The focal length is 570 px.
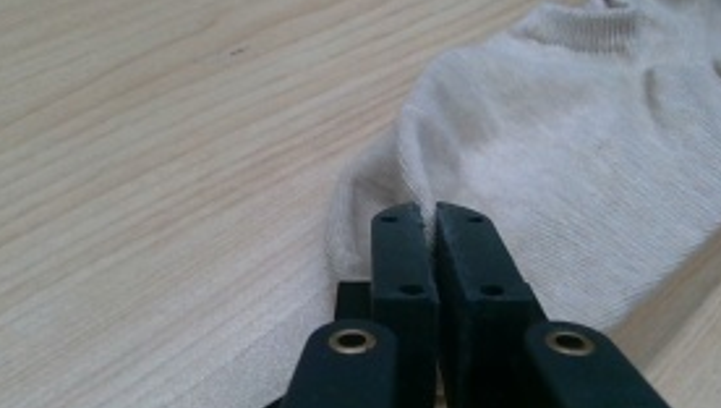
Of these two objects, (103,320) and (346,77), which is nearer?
(103,320)

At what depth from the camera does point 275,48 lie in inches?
8.09

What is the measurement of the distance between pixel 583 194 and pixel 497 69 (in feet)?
0.15

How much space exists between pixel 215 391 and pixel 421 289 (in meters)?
0.07

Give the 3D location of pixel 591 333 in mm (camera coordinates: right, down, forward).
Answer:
(30, 17, 72)

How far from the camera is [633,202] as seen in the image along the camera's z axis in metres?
0.14

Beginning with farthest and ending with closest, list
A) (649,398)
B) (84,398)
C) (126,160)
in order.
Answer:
(126,160) → (84,398) → (649,398)

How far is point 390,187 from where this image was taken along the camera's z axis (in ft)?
0.44

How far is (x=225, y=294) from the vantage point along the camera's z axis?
14.1 cm

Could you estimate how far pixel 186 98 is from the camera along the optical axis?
188 mm

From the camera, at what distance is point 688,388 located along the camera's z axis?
126 mm

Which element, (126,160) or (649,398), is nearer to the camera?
(649,398)

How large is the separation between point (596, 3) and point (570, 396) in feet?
0.55

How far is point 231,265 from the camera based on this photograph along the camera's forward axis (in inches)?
5.78

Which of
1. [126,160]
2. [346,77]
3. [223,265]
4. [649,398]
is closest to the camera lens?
[649,398]

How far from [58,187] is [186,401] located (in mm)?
78

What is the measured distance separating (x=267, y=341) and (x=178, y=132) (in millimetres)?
78

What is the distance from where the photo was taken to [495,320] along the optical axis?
0.246ft

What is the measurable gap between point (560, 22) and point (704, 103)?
50 millimetres

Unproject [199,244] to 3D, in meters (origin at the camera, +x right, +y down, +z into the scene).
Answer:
(-0.042, 0.011, 0.151)

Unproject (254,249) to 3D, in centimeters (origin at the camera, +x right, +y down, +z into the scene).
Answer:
(-2.8, 1.2, 15.0)

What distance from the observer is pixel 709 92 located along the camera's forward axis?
0.17 m

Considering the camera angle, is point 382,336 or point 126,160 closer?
point 382,336
